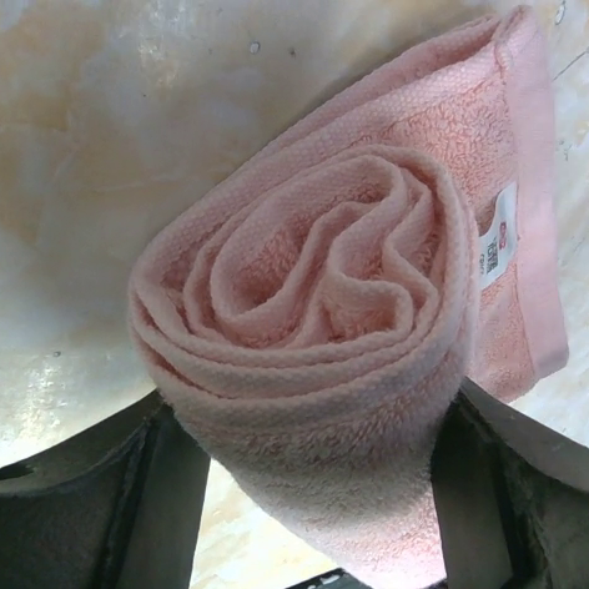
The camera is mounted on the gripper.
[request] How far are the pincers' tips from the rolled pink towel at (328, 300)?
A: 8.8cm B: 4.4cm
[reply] B: 4.4cm
